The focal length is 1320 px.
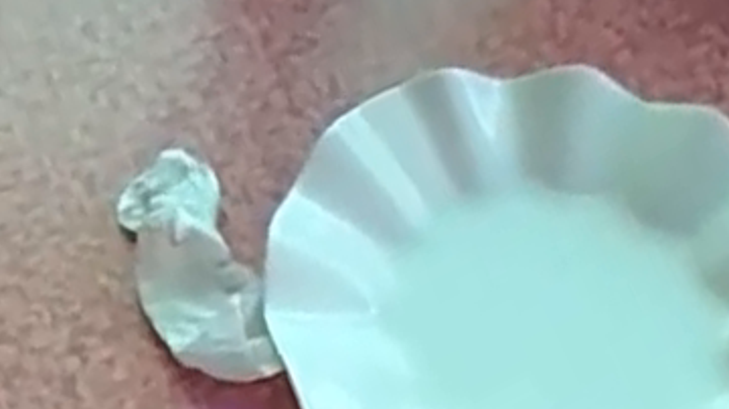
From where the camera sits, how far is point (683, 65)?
20.07 inches

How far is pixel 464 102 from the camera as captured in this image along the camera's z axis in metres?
0.46

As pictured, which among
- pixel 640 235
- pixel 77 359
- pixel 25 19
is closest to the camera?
pixel 77 359

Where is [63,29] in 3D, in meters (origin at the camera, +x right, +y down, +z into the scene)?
(-0.112, -0.066, 0.490)

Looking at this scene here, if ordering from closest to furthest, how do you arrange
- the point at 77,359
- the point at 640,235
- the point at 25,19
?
the point at 77,359
the point at 640,235
the point at 25,19

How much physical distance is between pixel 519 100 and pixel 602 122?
0.03 metres

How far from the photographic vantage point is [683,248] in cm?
44.1

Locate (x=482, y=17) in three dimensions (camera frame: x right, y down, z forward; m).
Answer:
(0.046, -0.072, 0.516)

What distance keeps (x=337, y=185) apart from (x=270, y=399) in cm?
7.5

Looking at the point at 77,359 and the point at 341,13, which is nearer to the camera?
the point at 77,359

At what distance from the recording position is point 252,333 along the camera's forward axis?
15.79 inches

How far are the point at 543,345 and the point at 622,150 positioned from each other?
82mm

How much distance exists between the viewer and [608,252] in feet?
1.45

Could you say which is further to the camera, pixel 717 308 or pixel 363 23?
pixel 363 23

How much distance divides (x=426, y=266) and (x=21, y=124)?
15.2 cm

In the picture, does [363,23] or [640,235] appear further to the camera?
[363,23]

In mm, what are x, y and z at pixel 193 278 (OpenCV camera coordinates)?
(-54, 23, 415)

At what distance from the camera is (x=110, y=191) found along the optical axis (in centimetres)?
44.5

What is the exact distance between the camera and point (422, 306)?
417 mm

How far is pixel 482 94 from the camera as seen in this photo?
0.46m

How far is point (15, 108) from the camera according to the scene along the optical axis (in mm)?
462

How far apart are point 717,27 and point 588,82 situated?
0.279ft
